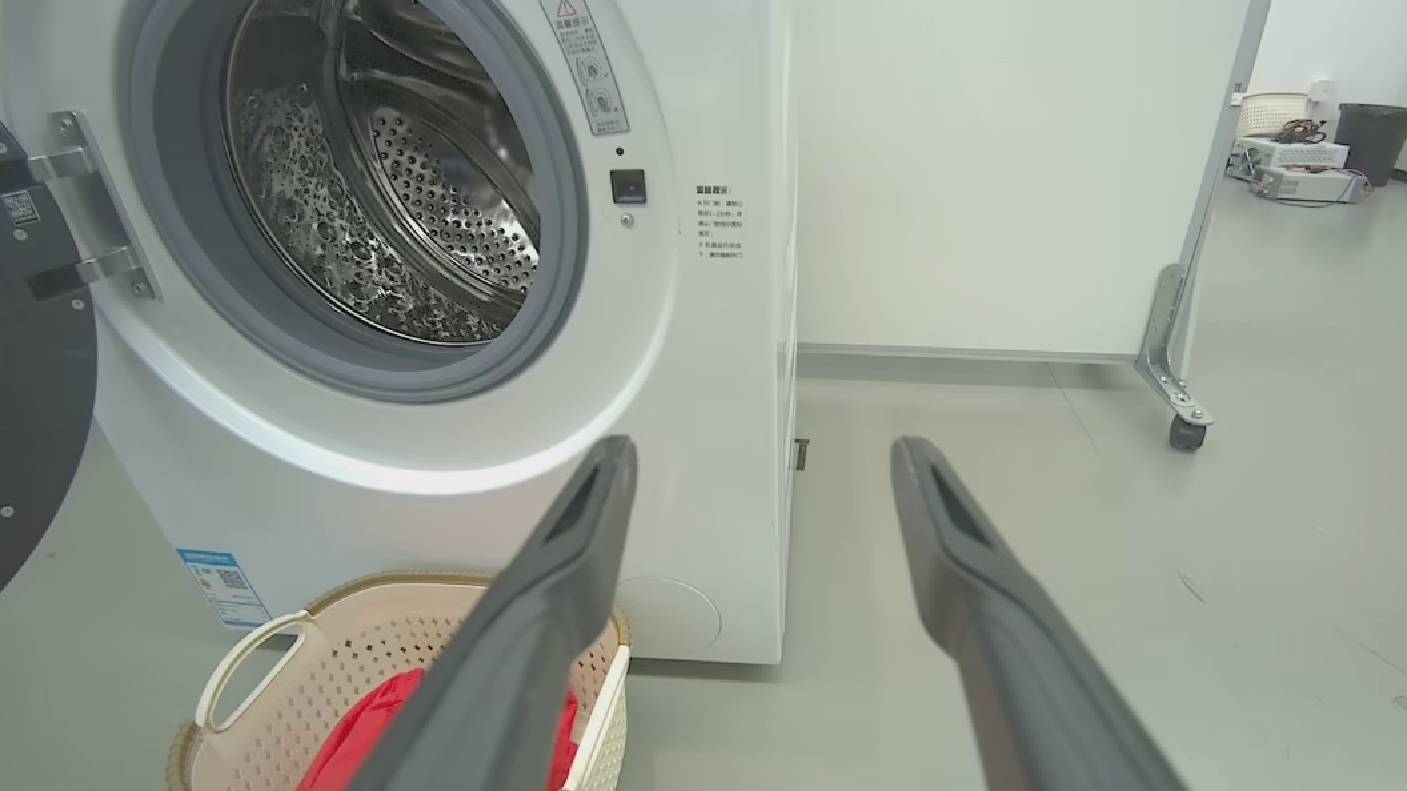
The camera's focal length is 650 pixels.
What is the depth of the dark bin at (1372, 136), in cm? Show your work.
Real size ≈ 26.5 cm
Edges: (1340, 121), (1401, 150)
Apparent size = sqrt((1401 - 1340)^2 + (150 - 121)^2) = 68 px
Distance = focal length * real size / apparent size = 650 * 26.5 / 68 = 253.3 cm
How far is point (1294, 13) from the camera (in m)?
2.618
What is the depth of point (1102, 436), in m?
1.025
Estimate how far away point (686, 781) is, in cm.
56.9
